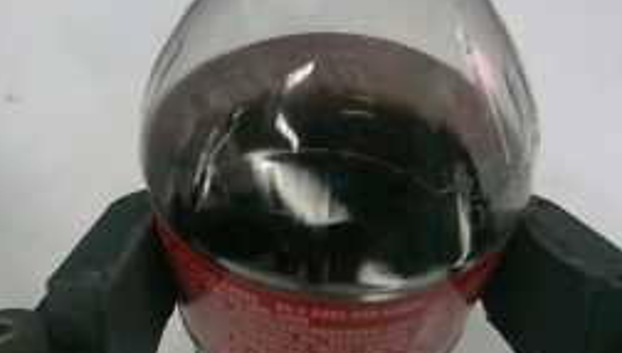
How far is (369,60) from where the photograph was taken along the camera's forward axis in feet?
0.232

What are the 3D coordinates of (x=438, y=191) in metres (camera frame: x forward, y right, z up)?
(0.072, 0.017, -0.002)

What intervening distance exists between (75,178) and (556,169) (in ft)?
0.746

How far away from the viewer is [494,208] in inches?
3.06

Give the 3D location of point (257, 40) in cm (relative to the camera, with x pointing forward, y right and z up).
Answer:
(7.3, -0.7, 1.8)

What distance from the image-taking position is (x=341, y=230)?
6.9 cm

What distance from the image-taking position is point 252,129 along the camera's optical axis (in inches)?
2.79

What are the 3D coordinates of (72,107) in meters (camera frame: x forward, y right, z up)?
(0.288, -0.131, 0.038)

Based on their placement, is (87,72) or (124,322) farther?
(87,72)

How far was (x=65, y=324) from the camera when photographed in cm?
6.7

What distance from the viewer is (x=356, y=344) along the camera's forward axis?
7.5cm

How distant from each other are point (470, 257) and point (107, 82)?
273 millimetres

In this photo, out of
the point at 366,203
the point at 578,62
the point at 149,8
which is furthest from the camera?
the point at 149,8

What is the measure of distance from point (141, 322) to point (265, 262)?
0.97 inches

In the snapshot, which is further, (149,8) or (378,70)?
(149,8)

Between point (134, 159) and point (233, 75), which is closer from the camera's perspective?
point (233, 75)

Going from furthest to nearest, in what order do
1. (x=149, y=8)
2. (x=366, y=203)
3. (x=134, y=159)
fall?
1. (x=149, y=8)
2. (x=134, y=159)
3. (x=366, y=203)

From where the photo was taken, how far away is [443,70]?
0.072 m

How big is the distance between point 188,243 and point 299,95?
0.025 meters

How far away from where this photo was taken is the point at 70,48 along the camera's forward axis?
323 millimetres

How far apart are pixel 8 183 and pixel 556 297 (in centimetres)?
25.0

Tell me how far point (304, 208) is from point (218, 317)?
0.023 meters

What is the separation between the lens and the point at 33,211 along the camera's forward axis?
0.786 ft
